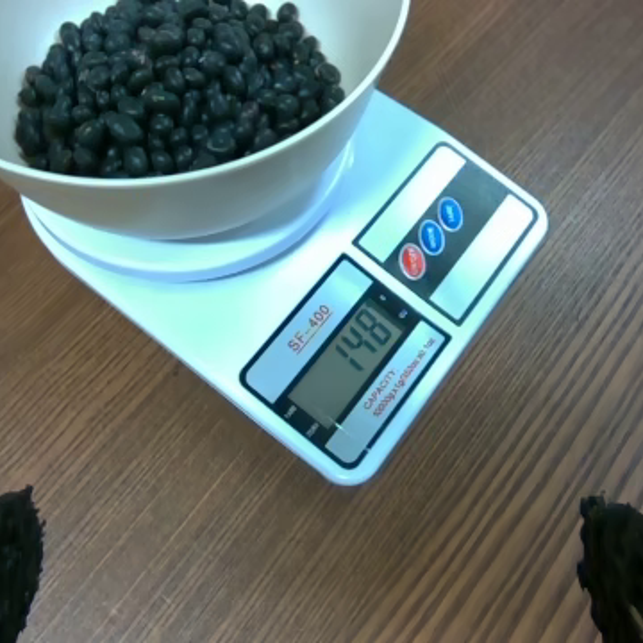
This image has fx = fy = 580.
true length of the display located at x=350, y=358 (cm): 5.0
distance between the display located at x=350, y=358 and the white scale located at x=318, y=309 (cm): 2.3
the display located at x=350, y=358 est. width (cm): 1.9
